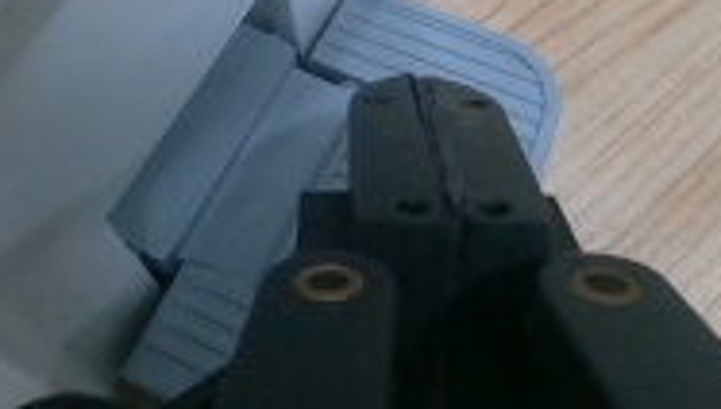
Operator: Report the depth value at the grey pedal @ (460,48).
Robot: 117 mm
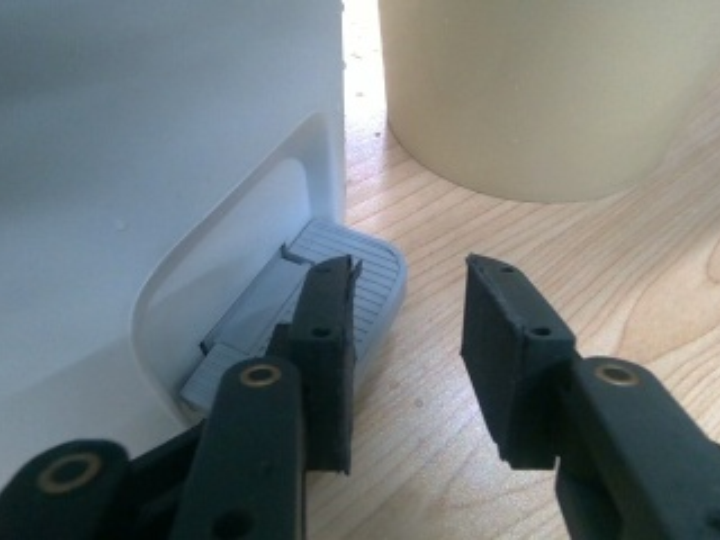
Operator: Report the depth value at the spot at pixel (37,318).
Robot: 82 mm
